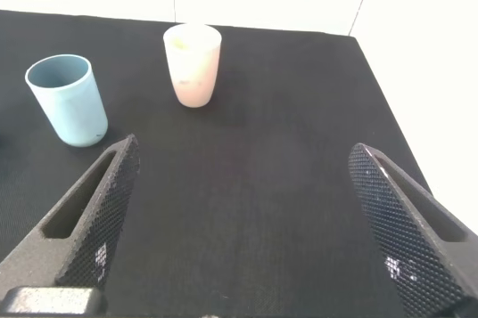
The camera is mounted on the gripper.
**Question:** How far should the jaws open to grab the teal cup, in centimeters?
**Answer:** 6.9

